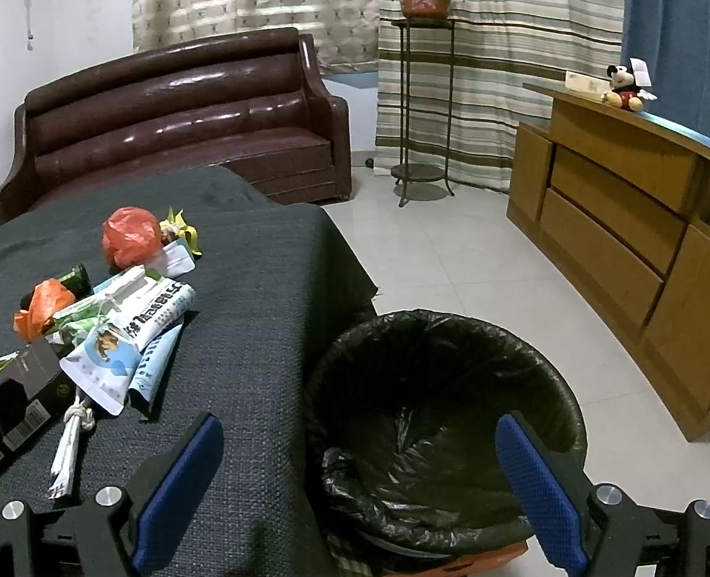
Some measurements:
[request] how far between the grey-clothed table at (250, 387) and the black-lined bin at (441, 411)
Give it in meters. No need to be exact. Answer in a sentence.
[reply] In the real scene, the grey-clothed table at (250, 387) and the black-lined bin at (441, 411) are separated by 0.3 m, point to point.
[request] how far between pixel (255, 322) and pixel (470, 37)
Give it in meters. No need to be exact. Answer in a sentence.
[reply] In the real scene, pixel (255, 322) and pixel (470, 37) are separated by 2.0 m, point to point.
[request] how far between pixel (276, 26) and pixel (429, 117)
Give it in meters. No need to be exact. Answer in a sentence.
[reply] In the real scene, pixel (276, 26) and pixel (429, 117) are separated by 1.0 m, point to point.
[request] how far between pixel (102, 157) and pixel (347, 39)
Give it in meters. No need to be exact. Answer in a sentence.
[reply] In the real scene, pixel (102, 157) and pixel (347, 39) are separated by 1.5 m, point to point.
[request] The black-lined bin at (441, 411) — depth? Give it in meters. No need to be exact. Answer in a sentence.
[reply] Judging by eye, the black-lined bin at (441, 411) is 0.4 m from the camera.
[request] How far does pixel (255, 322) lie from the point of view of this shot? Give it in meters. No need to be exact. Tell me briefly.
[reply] From the lens, pixel (255, 322) is about 0.2 m away.
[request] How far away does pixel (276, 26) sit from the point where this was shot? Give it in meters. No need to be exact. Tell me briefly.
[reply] Looking through the camera, pixel (276, 26) is about 1.8 m away.
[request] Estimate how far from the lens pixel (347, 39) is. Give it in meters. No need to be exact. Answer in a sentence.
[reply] In this image, the depth of pixel (347, 39) is roughly 1.8 m.
